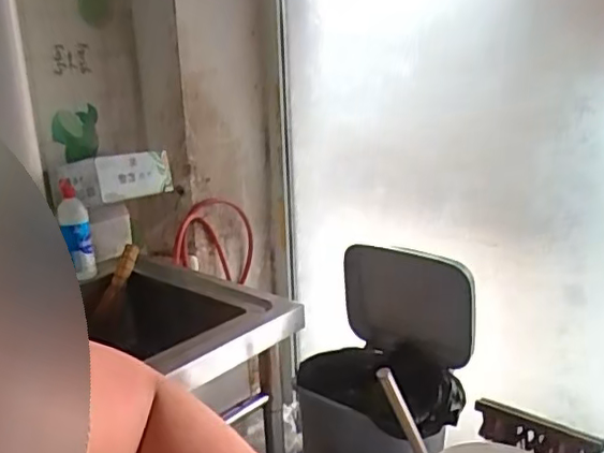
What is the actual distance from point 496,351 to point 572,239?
339 millimetres

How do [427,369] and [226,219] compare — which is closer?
[427,369]

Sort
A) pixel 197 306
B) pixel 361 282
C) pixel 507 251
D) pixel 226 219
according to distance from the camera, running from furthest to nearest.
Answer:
pixel 226 219 > pixel 361 282 > pixel 507 251 > pixel 197 306

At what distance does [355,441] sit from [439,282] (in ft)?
1.380

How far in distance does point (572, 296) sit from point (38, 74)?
1.435 metres

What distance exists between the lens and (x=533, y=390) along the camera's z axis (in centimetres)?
157.3

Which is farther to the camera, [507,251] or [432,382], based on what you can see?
[432,382]

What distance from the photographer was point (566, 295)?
1.472 metres

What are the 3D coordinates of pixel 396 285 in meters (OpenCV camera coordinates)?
(0.231, 0.143, 1.578)

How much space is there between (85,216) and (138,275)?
180 millimetres

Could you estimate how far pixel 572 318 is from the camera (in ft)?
4.863

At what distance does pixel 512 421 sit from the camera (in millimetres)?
1516

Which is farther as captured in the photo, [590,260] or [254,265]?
[254,265]

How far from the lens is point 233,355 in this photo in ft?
3.973

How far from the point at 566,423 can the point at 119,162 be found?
1221 mm

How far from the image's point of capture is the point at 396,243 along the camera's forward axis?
1676mm

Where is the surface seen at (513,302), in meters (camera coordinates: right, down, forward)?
(0.503, 0.180, 1.534)

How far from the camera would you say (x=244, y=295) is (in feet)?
4.227

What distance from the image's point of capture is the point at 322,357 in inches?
59.31

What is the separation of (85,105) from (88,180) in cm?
26.2

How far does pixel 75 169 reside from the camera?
149.2 centimetres

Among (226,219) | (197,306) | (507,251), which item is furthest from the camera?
(226,219)

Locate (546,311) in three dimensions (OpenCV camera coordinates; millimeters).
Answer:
(571, 199, 1505)
